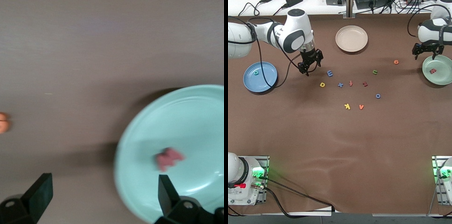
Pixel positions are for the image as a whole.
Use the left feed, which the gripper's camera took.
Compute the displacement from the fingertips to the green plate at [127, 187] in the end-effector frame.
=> right by 2.2 cm / down by 4.2 cm / forward by 5.9 cm
